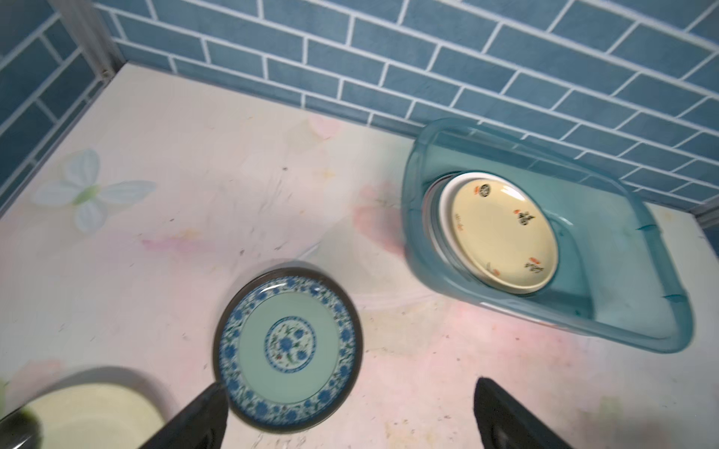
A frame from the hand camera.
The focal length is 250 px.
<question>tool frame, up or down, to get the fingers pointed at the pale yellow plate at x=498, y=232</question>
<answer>down</answer>
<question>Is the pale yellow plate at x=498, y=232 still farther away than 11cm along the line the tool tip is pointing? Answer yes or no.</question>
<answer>Yes.</answer>
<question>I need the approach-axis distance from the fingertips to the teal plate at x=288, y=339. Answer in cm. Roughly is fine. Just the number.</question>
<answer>14</answer>
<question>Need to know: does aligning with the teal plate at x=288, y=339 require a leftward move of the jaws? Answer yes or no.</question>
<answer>Yes.</answer>
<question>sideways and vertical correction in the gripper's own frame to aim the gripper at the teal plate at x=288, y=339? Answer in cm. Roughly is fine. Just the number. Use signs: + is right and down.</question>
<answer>[-7, 13]</answer>
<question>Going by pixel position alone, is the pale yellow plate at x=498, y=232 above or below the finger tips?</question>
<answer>Above.</answer>
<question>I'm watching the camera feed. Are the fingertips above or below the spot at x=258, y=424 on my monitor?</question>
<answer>Above.</answer>
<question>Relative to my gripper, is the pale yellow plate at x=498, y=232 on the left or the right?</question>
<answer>right</answer>
